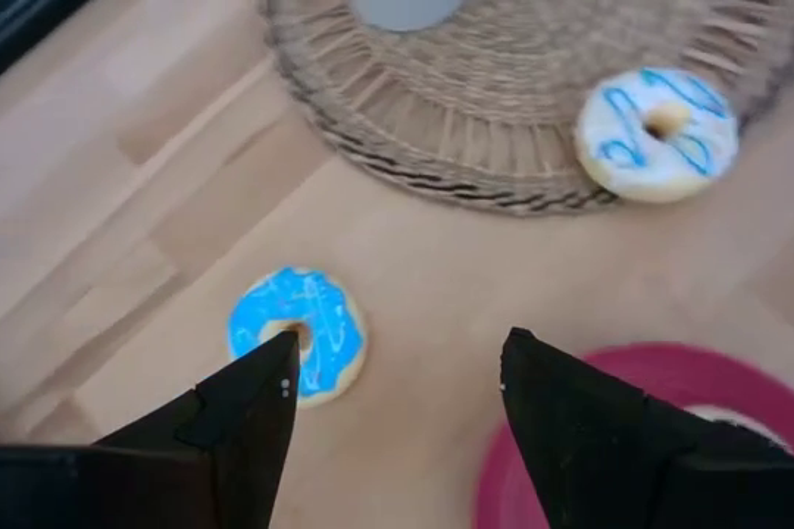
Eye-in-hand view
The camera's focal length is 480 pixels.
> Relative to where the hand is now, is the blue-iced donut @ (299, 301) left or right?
left
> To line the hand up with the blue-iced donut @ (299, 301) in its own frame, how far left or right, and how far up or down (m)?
0.035 m to the left and 0.058 m down
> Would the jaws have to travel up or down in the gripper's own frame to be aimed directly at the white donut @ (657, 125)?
up
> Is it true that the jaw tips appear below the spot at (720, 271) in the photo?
yes
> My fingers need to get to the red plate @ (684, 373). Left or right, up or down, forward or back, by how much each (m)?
0.178 m to the right, 0.087 m down and 0.127 m forward
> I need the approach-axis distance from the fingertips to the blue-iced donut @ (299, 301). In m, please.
0.160 m
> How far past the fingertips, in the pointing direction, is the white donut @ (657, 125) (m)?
0.195 m
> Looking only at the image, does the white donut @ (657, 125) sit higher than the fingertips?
yes
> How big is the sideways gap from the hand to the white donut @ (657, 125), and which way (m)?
0.177 m to the right
